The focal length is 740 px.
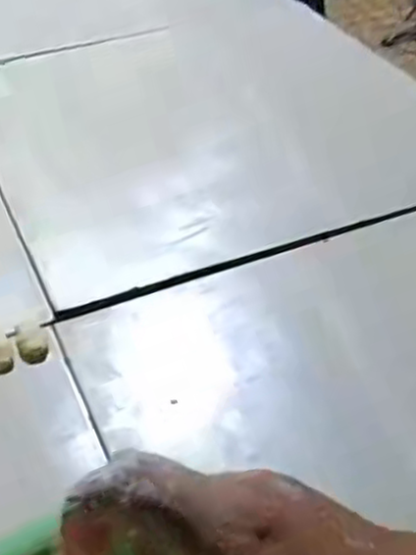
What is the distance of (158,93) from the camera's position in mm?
926

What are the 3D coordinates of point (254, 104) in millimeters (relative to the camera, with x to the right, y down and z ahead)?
(53, -195, 893)

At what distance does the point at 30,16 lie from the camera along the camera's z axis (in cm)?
116.5

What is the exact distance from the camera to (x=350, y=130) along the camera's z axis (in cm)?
76.5

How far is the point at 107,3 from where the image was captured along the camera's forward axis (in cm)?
117.9

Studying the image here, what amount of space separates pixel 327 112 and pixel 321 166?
66 mm

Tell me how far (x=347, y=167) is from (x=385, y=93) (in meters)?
0.080

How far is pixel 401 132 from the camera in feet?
2.322

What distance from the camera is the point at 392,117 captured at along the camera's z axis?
72.7cm

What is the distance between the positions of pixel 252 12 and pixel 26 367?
69.8cm

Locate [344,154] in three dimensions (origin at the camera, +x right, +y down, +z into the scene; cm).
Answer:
(13.4, -11.8, 75.9)

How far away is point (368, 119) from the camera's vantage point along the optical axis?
2.472 ft

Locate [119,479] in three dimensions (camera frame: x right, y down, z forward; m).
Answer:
(-0.029, 0.065, 0.232)

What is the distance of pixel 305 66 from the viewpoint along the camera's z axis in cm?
91.1

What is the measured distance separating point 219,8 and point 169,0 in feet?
0.283

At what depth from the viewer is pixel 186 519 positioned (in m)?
0.230
